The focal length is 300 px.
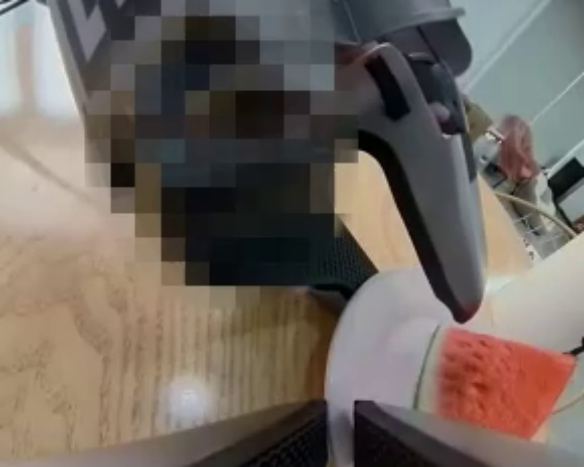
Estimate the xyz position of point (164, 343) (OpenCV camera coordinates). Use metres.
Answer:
(-0.049, 0.040, 0.109)

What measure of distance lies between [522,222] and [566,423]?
2.597 m

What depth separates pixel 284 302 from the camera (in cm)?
13.8

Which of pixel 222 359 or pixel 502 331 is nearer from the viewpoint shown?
pixel 222 359

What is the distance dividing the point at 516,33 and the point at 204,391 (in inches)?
145.85

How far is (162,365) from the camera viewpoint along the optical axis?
103 mm

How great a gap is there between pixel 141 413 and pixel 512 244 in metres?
0.358

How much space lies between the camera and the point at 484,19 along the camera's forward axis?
214.9cm

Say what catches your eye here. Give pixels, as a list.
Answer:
- slice (504,381)

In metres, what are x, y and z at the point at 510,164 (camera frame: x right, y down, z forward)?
(2.779, -0.955, 3.300)

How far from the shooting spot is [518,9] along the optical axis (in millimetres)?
2026

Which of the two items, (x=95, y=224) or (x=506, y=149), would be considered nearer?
(x=95, y=224)

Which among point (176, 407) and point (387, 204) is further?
point (387, 204)

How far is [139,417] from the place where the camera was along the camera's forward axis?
0.089 meters

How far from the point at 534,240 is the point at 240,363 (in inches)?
168.88

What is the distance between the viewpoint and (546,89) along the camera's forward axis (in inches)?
114.54

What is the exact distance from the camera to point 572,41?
7.574ft

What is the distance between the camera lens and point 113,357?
0.099 meters
